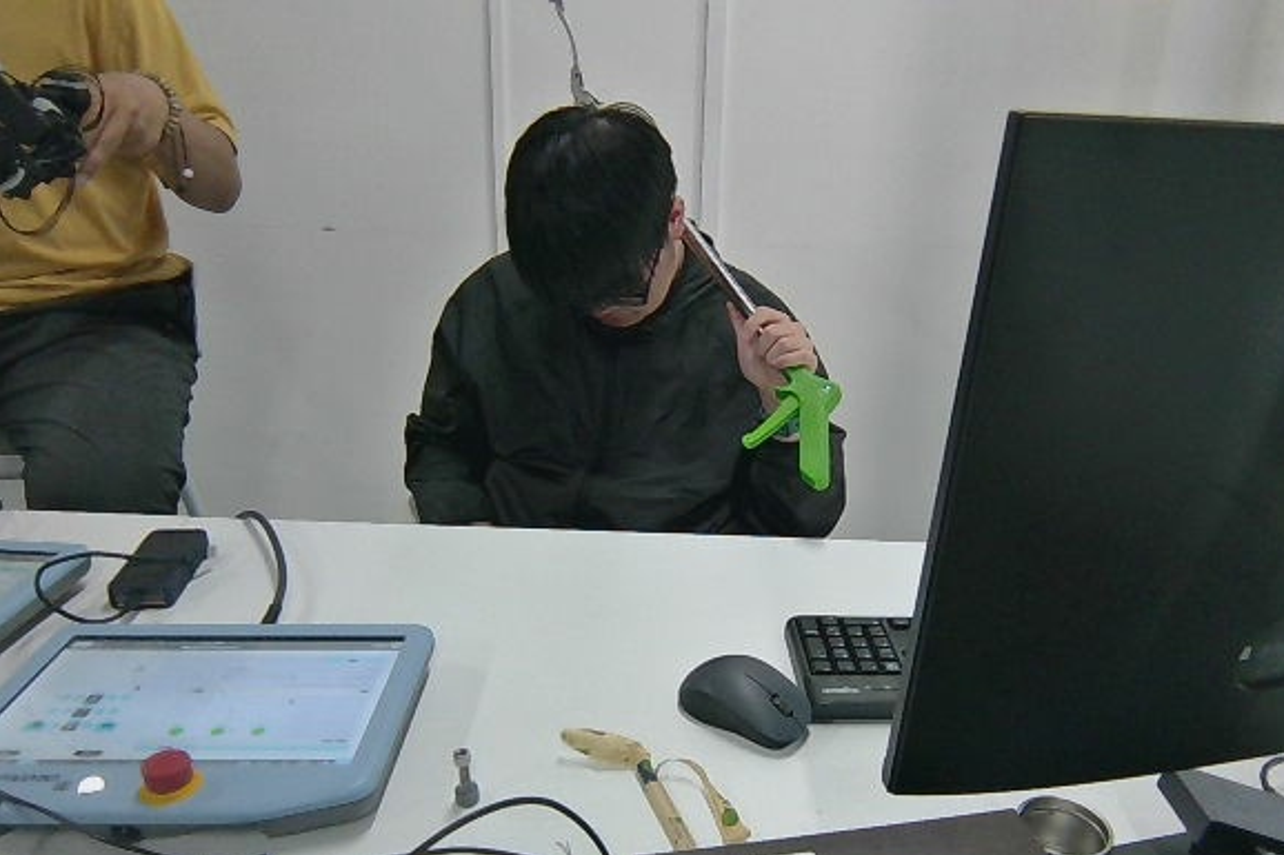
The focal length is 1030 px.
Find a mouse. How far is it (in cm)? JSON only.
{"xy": [736, 693], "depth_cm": 77.1}
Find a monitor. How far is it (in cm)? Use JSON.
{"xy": [1180, 471], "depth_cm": 44.1}
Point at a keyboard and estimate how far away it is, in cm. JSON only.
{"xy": [849, 660], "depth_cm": 83.8}
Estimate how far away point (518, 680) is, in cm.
82.7
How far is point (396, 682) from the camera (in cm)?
75.7
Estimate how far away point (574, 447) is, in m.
1.32
